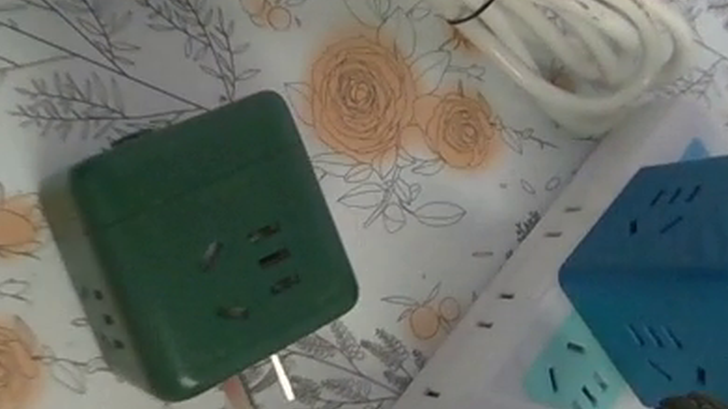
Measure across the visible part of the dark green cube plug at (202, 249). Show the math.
Actual size: about 5.6 cm
Endpoints: (155, 131), (249, 365)
Size in the image = sqrt((249 - 155)^2 + (365 - 131)^2) = 252 px
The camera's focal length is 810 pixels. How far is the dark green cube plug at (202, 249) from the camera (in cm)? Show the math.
Distance from the camera = focal length * actual size / size in the image = 810 * 5.6 / 252 = 18.0 cm
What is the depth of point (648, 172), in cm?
26.5
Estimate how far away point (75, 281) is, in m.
0.21
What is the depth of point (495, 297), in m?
0.27
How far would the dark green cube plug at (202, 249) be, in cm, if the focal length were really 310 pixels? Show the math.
Distance from the camera = focal length * actual size / size in the image = 310 * 5.6 / 252 = 6.9 cm
